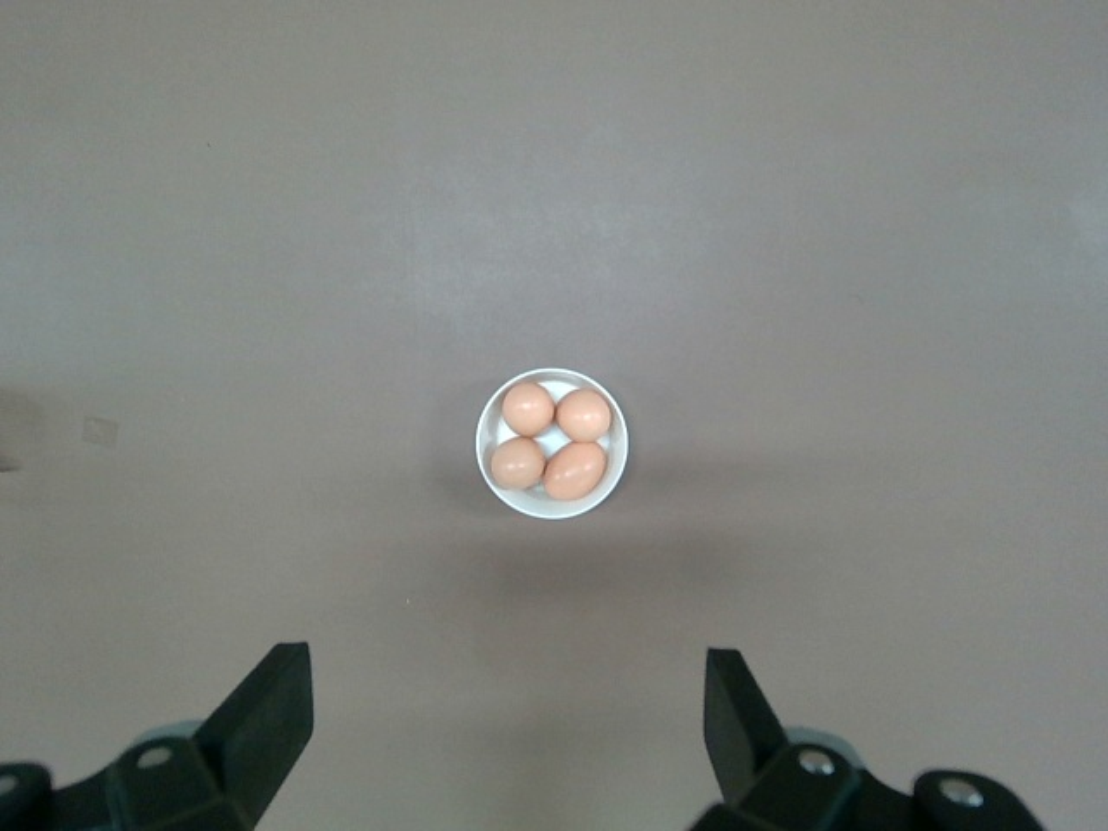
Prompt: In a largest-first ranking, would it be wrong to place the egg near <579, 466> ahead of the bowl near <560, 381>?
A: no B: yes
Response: B

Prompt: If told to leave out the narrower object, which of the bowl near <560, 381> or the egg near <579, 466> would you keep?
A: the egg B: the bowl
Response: B

